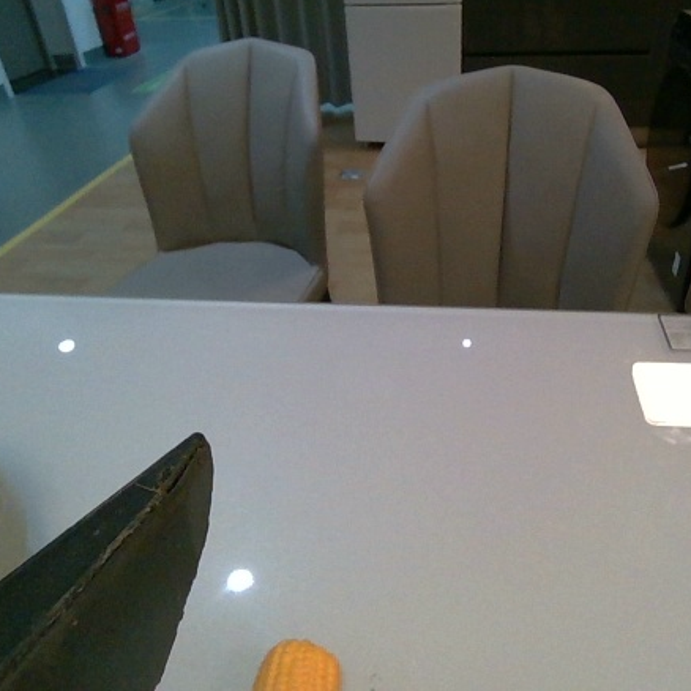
Input: Which way do you shift the gripper sideways to widen the gap between it and the corn?
Output: Right
Input: Gripper should close in on the corn. Down or up in the image?
Output: Down
Input: Does forward motion of 17 centimeters put the gripper's fingertips on the far side of the point level with the corn?
Output: Yes
